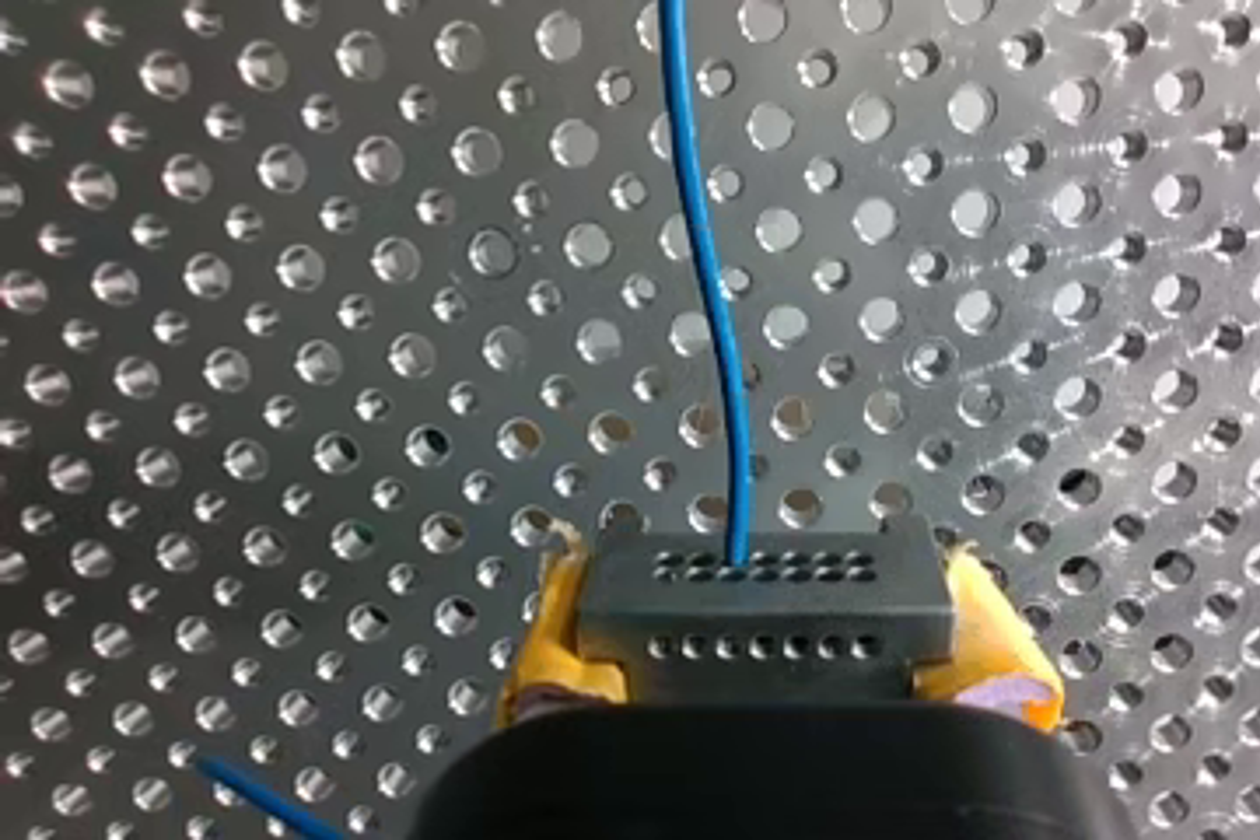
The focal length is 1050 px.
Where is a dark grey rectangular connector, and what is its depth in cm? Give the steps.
Pixel: (810, 624)
Edges: (578, 624), (948, 606)
Size in the image = sqrt((948 - 578)^2 + (624 - 606)^2) = 370 px
Actual size: about 4.0 cm
Distance = focal length * actual size / size in the image = 1050 * 4.0 / 370 = 11.4 cm
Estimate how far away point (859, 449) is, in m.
0.228
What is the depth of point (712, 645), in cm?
11.2
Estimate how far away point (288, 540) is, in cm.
23.6
